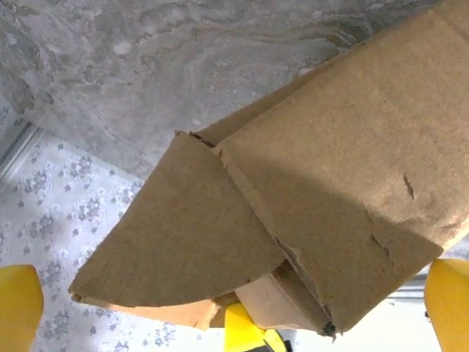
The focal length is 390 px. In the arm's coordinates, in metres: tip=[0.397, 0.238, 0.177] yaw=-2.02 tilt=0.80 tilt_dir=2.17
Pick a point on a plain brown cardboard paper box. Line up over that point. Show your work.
Plain brown cardboard paper box: at (303, 207)
Going straight down, the gripper lands at: (248, 251)
Offset right in the picture ≈ 0.007 m
Offset up in the picture ≈ 0.006 m
Picture right, in the arm's axes = (cos(yaw), sin(yaw)) = (cos(-2.02), sin(-2.02)) = (-0.434, -0.901)
Picture up, in the arm's axes = (-sin(yaw), cos(yaw)) = (0.901, -0.434)
Move = offset right × picture right + offset up × picture up = 0.007 × (-0.434, -0.901) + 0.006 × (0.901, -0.434) = (0.002, -0.009) m
New position = tip + move = (0.397, 0.238) + (0.002, -0.009) = (0.399, 0.229) m
Length of the move = √(0.002² + (-0.009)²) = 0.009 m
Lined up before the move (within 0.02 m)? 0.009 < 0.02, so yes
